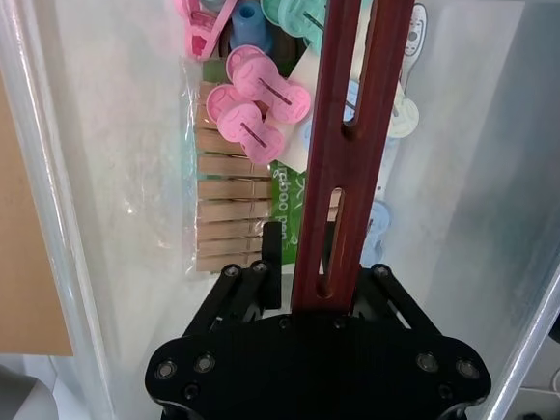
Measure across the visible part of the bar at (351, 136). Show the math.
Real span ≈ 2.0 cm
Edge pixels: (313, 132), (385, 141)
Apparent span = √((385 − 313)² + (141 − 132)²) = 73 px
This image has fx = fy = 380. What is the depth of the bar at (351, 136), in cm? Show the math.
Distance = focal length × real span ÷ apparent span = 380 × 2.0 ÷ 73 = 10.4 cm
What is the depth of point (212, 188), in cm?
24.0
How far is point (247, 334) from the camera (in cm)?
11.9
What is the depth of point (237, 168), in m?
0.239
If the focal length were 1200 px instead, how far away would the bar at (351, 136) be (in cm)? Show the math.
Distance = focal length × real span ÷ apparent span = 1200 × 2.0 ÷ 73 = 32.9 cm
